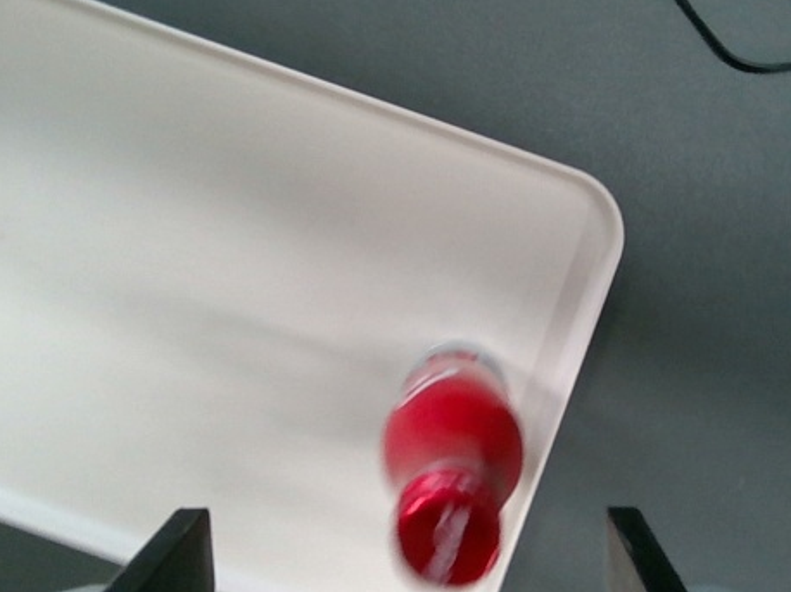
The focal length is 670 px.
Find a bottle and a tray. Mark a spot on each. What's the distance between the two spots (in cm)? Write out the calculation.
Bottle: pixel (451, 465), depth: about 21.3 cm
Tray: pixel (144, 273), depth: about 34.3 cm
Gap across the image: about 17.0 cm
Depth gap = 34.3 - 21.3 = 13.0 cm
Straight-line distance = sqrt(gap across the image^2 + depth gap^2) = sqrt(17.0^2 + 13.0^2) = 21.4 cm
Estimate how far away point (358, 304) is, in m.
0.343
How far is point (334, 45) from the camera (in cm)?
33.5
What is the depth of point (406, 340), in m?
0.343
